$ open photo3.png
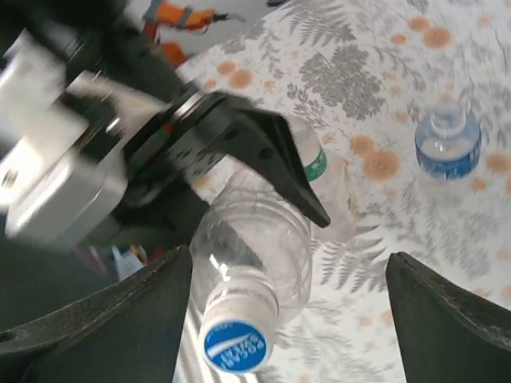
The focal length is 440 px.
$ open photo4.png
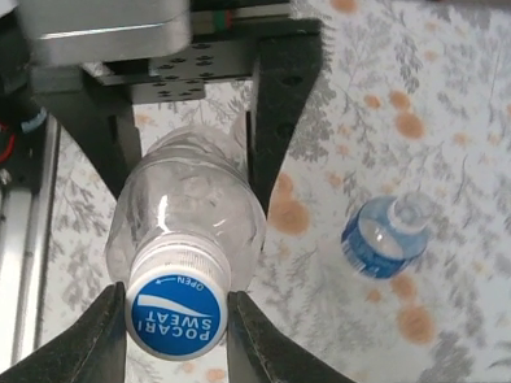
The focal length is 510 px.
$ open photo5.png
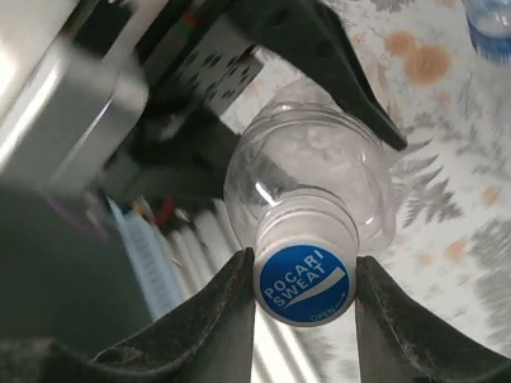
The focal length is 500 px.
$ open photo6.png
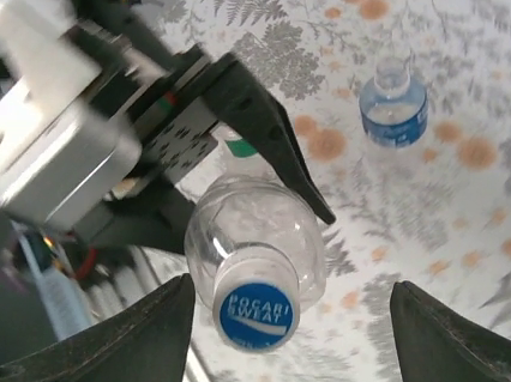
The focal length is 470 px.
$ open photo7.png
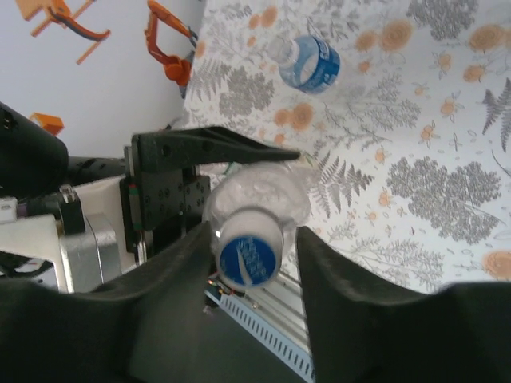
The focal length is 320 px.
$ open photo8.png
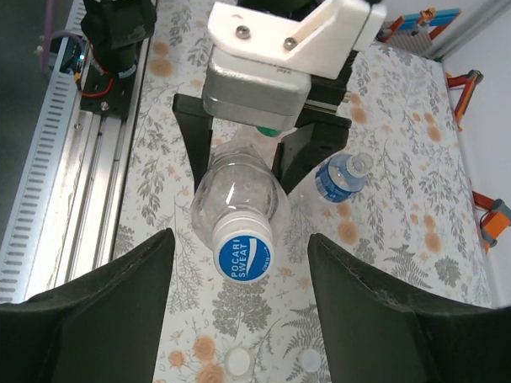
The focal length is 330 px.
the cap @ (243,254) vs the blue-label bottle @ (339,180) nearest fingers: cap
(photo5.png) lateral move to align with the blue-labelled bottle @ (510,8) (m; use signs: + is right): 0.142
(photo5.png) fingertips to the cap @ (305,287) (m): 0.038
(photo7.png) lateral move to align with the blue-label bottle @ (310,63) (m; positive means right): 0.062
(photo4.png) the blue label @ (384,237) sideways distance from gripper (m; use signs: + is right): 0.167
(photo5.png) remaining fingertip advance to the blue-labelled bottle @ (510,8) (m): 0.253
